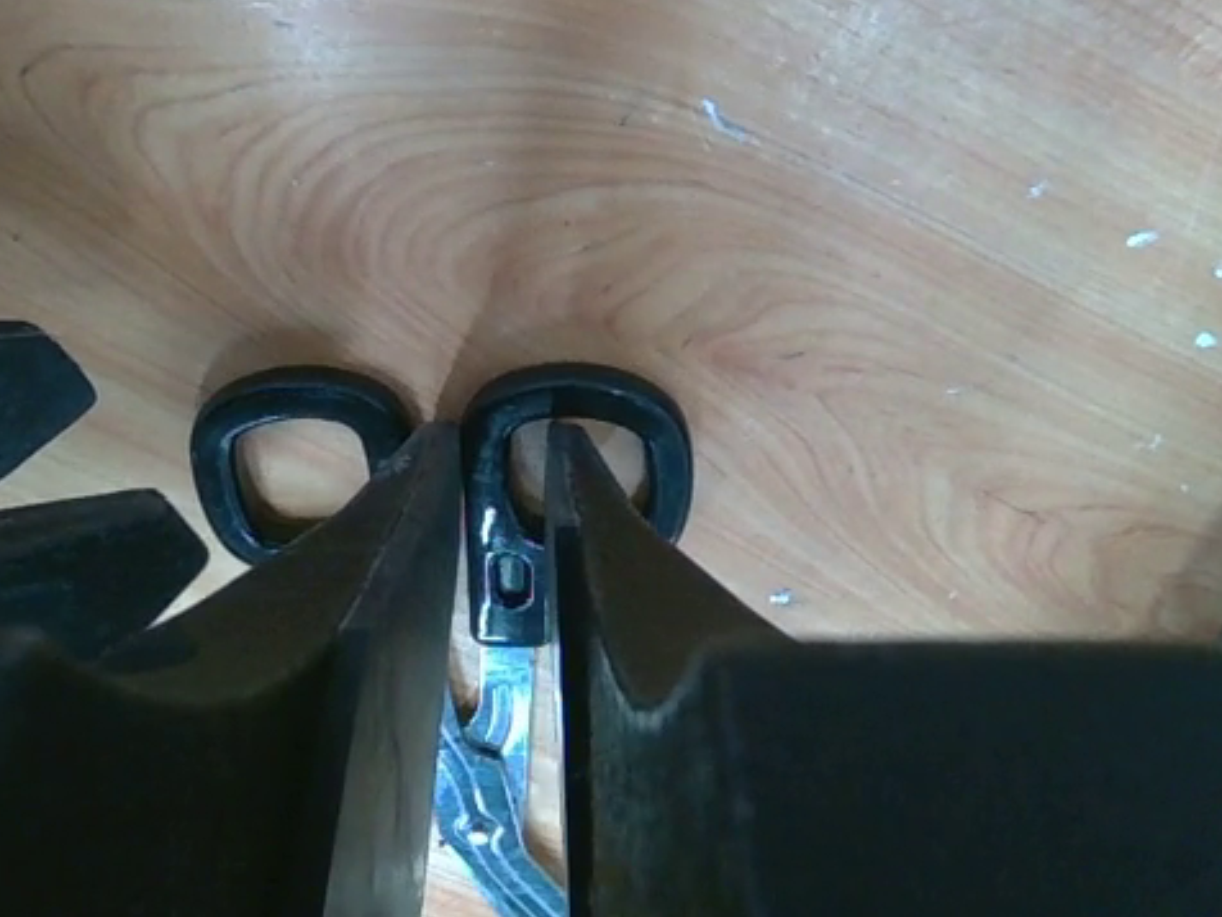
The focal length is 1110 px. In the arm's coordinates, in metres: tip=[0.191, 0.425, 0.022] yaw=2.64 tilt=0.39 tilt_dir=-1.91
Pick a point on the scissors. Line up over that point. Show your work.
Scissors: pixel (566, 389)
Where the gripper would land: (500, 448)
Gap right in the image ≈ 0.008 m
Gap up in the image ≈ 0.010 m
Image right, in the arm's axes = (cos(yaw), sin(yaw)) = (cos(2.64), sin(2.64)) = (-0.877, 0.481)
Image up, in the arm's axes = (-sin(yaw), cos(yaw)) = (-0.481, -0.877)
Move = gap right * image right + gap up * image up = 0.008 * (-0.877, 0.481) + 0.010 * (-0.481, -0.877) = (-0.012, -0.005) m
Target = tip + move = (0.191, 0.425) + (-0.012, -0.005) = (0.179, 0.420) m
Length of the move = sqrt((-0.012)^2 + (-0.005)^2) = 0.013 m
Lined up already (within 0.02 m)? 0.013 < 0.02, so yes
